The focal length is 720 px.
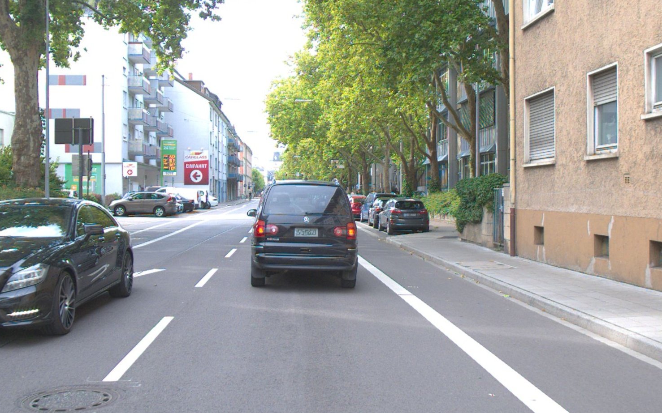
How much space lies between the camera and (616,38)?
39.5 feet

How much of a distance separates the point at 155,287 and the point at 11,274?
165 inches

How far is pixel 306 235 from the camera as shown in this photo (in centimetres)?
1090

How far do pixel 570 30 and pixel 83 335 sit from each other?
34.8 feet

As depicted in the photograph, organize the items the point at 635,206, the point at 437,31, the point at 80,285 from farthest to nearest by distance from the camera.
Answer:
the point at 437,31 > the point at 635,206 > the point at 80,285

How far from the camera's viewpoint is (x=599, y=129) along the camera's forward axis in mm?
13048

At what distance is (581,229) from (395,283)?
3.71m

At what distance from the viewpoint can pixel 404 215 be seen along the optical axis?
96.1 ft

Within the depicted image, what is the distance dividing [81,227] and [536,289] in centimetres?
669

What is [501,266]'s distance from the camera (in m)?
15.0

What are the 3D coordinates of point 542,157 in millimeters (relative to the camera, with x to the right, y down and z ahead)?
(4578, -1021, 15772)

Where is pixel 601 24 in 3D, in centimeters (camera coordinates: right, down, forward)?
(470, -301, 1260)

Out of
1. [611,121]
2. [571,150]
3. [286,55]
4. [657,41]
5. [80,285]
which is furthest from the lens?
[286,55]

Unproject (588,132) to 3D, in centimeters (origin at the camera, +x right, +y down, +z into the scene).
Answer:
(467, -128, 1322)

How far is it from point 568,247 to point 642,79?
3939 mm

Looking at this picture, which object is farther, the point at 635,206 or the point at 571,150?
the point at 571,150

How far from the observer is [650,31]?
36.0 feet

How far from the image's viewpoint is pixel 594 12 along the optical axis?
506 inches

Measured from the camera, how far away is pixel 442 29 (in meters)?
20.9

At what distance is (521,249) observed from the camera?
1692cm

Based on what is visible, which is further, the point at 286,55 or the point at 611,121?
the point at 286,55

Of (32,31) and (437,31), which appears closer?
(437,31)

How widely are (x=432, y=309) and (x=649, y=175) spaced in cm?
409
